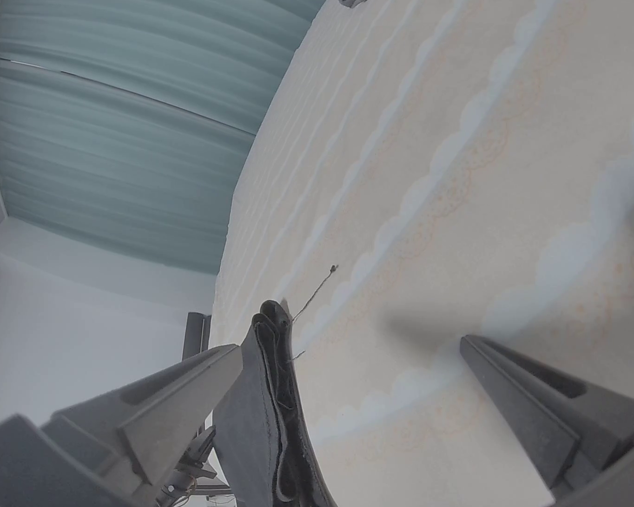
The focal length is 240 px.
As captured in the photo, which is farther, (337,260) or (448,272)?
(337,260)

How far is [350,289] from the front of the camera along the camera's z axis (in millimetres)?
159

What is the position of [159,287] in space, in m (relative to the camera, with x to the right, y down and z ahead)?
(-1.539, 0.355, 2.165)

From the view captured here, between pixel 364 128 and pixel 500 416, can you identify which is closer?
pixel 500 416

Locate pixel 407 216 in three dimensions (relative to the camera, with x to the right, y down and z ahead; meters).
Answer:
(0.050, -0.020, 0.125)

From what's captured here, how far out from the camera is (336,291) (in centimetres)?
17.4

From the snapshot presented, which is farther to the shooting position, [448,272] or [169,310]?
[169,310]

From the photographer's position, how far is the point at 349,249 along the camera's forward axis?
0.17 meters

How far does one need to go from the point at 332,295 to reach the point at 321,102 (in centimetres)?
27.3

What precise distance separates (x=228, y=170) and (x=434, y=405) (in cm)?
183.1

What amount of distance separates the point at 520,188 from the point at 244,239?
1.905 ft

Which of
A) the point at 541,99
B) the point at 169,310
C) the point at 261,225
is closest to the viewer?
the point at 541,99

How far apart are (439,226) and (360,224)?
64 mm

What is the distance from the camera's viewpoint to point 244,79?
3.935ft

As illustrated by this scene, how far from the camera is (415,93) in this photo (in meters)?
0.13

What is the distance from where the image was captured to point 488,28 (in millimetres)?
80

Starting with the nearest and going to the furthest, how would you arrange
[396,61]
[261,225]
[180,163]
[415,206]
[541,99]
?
[541,99] < [415,206] < [396,61] < [261,225] < [180,163]

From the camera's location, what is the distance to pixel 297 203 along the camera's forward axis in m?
0.29

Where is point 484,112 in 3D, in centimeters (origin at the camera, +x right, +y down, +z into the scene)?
(7.9, -6.7, 8.6)

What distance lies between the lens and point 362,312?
0.473 ft

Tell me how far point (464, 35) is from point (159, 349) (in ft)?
9.38

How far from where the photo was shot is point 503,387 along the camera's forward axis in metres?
0.06

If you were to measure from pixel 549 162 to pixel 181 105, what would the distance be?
175.8 centimetres
